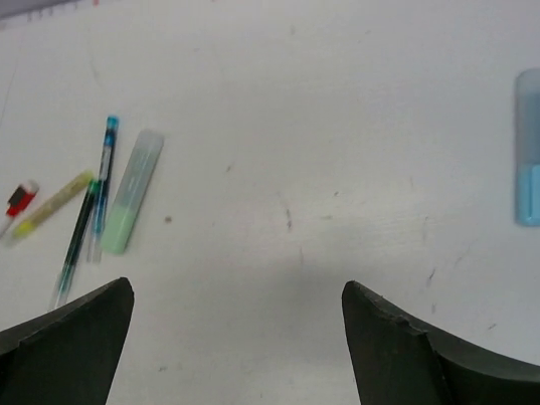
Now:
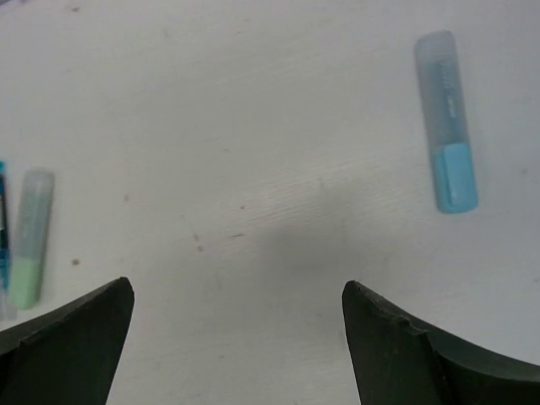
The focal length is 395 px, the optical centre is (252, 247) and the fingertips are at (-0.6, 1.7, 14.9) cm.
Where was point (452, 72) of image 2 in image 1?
out of view
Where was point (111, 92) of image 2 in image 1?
[232, 74]
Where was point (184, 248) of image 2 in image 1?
[274, 222]
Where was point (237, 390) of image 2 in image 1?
[299, 359]
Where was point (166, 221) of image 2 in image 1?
[262, 195]
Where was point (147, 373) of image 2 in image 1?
[217, 331]
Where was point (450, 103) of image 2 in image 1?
out of view
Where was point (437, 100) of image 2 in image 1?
[531, 126]
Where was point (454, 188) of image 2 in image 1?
[535, 203]
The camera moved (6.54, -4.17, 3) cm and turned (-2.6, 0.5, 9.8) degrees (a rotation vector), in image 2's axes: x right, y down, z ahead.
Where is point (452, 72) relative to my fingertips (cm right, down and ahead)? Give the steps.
Match in image 1: out of view, so can't triangulate
Depth ≈ 25.9 cm
Right of the camera ≈ 13.2 cm
Down from the camera ≈ -11.6 cm
Offset = (right, down, depth) - fingertips = (13.2, -11.6, 25.9) - (-0.6, 1.7, 14.9) = (13.8, -13.3, 11.0) cm
Would the fingertips close on that exact spot? no
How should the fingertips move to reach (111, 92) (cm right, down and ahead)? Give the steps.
Match in image 1: (232, 74)
Lens distortion: small
With the camera's turn undone = (232, 74) rotated by (2.6, -0.5, -9.8) degrees = (197, 59)
Disparity in x = 197 - 111 = 86 px
Pixels from centre = 197 - 252 = -55 px
Depth = (focal length × move right - pixels from centre × move ahead) / disparity = (395 × 6.54 - (-55) × 3) / 86 = (2583.3 - (-165)) / 86 = 2748.3 / 86 = 32.0 cm
Right of the camera = (x - centre x) × depth / focal length = (111 - 252) × 32.0 / 395 = -11.4 cm
Down from the camera = (y - centre y) × depth / focal length = (92 - 247) × 32.0 / 395 = -12.6 cm
Offset = (right, down, depth) - fingertips = (-11.4, -12.6, 32.0) - (-0.6, 1.7, 14.9) = (-10.8, -14.3, 17.1) cm
Would the fingertips close on that exact spot? no
